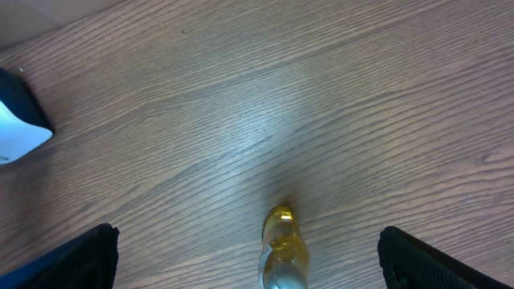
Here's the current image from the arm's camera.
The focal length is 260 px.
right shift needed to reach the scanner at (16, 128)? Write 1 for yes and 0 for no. 0
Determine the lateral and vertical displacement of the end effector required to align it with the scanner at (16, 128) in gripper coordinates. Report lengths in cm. left 29.8 cm, down 4.5 cm
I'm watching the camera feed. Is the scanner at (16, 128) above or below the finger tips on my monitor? above
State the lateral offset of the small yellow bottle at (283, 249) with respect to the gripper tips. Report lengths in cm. right 2.3 cm
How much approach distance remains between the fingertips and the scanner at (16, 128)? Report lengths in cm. approx. 22.5 cm
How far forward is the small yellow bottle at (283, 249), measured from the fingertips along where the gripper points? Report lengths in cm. approx. 8.4 cm
